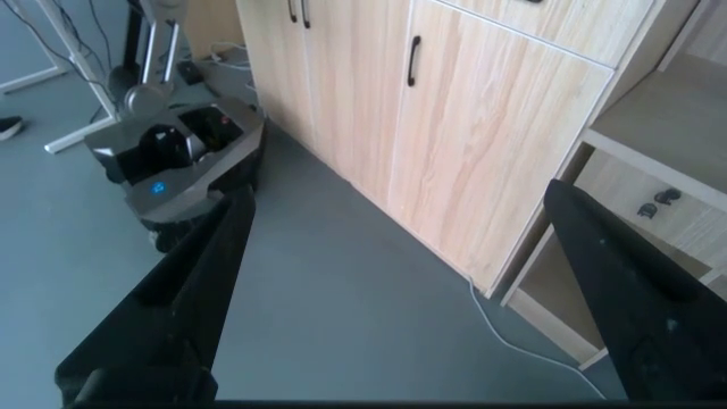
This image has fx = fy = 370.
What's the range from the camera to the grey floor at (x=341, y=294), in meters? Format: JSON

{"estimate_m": 1.068}

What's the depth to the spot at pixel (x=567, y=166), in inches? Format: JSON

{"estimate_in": 27.1}

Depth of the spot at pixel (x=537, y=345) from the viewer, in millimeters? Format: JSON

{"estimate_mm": 1002}

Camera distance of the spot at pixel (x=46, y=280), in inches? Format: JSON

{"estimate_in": 41.3}

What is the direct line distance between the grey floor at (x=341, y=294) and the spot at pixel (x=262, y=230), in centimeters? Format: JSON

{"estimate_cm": 33.6}

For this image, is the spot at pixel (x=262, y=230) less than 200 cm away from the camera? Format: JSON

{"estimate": true}

